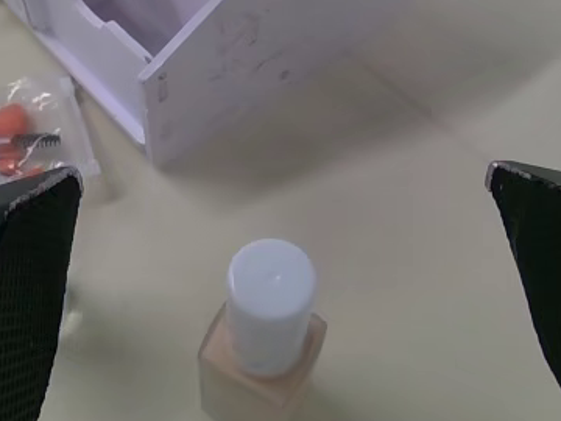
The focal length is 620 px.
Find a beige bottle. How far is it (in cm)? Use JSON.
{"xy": [261, 345], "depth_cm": 16.2}
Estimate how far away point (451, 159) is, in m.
0.313
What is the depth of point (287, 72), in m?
0.330
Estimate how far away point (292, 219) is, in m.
0.291
